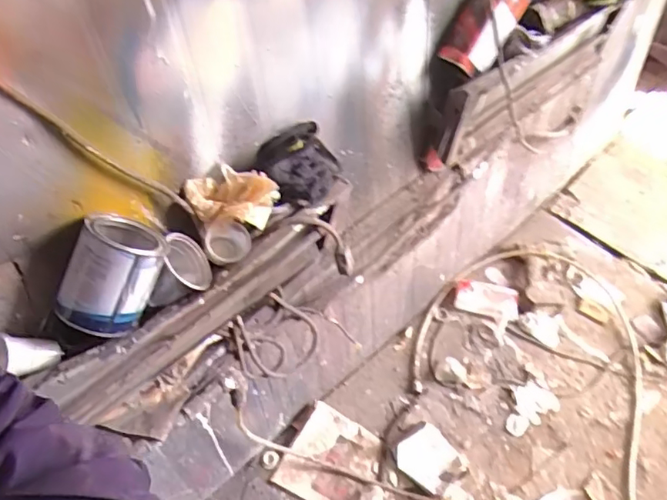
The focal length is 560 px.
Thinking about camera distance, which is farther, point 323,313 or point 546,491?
point 546,491

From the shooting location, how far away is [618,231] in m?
1.91

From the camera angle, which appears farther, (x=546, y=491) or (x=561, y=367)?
(x=561, y=367)

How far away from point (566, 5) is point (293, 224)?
0.81 metres

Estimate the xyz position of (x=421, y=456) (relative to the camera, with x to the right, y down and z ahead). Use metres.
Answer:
(0.226, 0.531, 1.449)

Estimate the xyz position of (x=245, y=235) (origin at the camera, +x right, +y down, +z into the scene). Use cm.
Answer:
(-14.0, -2.3, 89.5)

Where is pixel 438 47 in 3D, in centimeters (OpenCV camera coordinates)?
(21.2, -40.9, 113.8)

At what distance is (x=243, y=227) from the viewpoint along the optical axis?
2.916ft

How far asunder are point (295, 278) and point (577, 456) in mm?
929

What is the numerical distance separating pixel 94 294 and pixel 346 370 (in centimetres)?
98.0

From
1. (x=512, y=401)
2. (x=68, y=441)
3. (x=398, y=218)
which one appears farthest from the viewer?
(x=512, y=401)

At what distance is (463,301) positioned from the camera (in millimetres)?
1730

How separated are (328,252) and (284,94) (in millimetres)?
373

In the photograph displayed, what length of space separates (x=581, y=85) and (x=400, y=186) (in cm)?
70.4

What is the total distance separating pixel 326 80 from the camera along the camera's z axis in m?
0.95

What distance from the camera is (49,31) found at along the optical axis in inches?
23.79

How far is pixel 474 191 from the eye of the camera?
1555 millimetres

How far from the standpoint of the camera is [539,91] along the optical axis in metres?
1.38

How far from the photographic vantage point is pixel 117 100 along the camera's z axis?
71.3 cm

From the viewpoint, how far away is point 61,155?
69.1 centimetres

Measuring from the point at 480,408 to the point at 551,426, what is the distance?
18.9 cm

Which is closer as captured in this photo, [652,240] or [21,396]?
[21,396]

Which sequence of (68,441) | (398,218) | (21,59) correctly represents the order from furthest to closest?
(398,218), (21,59), (68,441)
